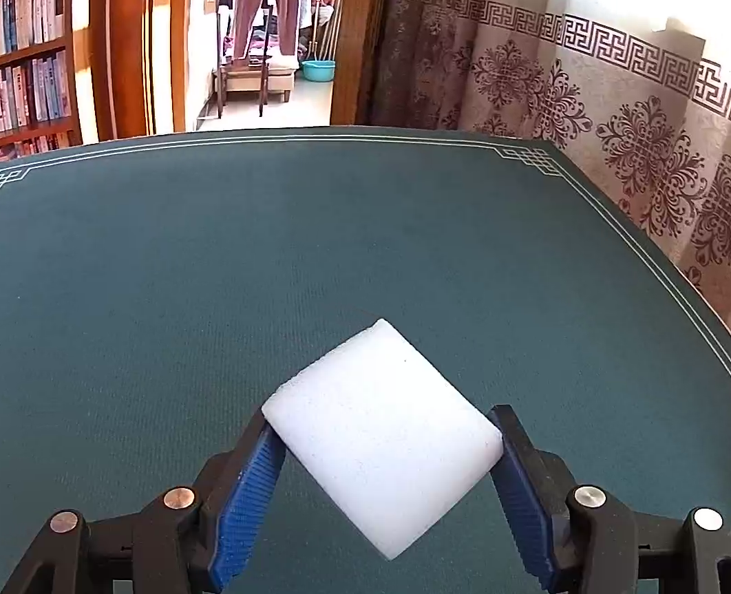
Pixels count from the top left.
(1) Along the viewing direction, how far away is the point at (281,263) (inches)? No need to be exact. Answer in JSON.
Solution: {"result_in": 11}
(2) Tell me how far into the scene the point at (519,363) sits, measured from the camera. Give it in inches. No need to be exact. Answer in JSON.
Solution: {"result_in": 10}
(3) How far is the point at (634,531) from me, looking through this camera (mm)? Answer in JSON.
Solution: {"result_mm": 59}
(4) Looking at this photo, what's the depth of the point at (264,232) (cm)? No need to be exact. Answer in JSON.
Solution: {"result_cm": 31}
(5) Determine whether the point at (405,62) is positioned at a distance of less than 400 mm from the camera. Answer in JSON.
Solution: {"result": false}
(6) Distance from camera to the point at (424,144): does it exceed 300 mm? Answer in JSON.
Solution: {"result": true}
